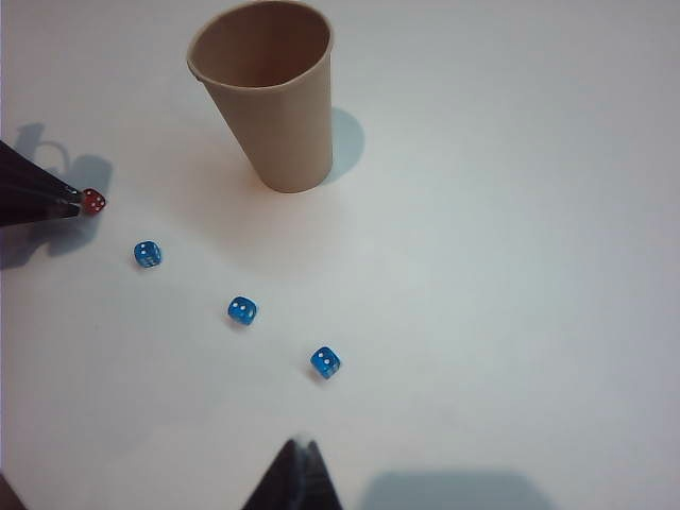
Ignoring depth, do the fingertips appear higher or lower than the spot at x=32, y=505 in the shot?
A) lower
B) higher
B)
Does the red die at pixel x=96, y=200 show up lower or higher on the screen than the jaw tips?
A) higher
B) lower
A)
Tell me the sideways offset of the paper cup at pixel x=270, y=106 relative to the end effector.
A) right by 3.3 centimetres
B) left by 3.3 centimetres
B)
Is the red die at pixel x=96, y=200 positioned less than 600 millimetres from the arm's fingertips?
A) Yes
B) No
A)
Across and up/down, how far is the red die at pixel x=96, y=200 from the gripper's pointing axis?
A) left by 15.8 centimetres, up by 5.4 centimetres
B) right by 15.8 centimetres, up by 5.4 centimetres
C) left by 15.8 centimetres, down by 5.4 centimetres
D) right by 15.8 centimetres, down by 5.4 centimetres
C)
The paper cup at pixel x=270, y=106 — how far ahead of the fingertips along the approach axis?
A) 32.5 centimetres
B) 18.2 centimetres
B)
